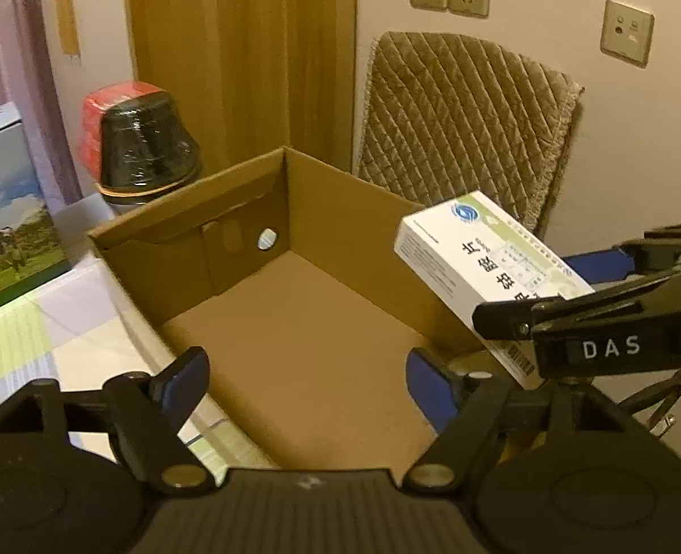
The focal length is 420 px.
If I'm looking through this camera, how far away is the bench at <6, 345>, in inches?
13.6 inches
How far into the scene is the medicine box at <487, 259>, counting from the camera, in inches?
8.8 inches
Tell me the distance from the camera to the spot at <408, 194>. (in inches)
33.1 inches
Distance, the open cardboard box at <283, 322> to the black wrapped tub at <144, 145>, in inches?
9.3 inches
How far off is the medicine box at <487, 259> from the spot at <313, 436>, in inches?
7.6 inches
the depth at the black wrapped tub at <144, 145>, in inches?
15.7 inches
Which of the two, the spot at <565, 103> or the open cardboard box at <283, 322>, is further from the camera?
the spot at <565, 103>
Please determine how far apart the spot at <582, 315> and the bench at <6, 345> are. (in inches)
19.4 inches
